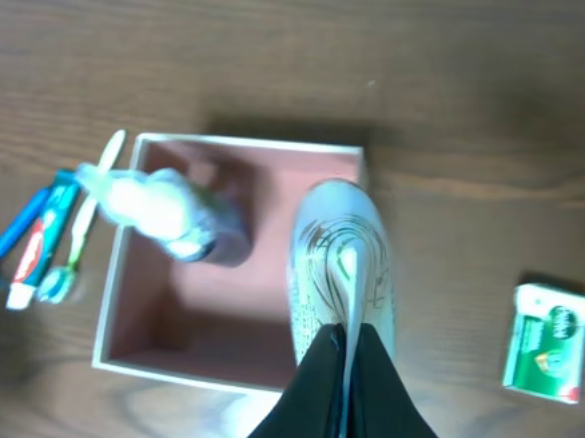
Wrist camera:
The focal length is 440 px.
In reality, the soap bar at (553, 310) is 2.3 inches wide.
In the real world, the longest dimension of the soap bar at (553, 310) is about 3.4 inches.
Measured from the camera, the soap bar at (553, 310) is 14.1 inches away.
In this image, the depth of the bottle at (182, 215) is roughly 12.4 inches.
The 3D distance between the soap bar at (553, 310) and the bottle at (182, 215) comes to 12.1 inches.
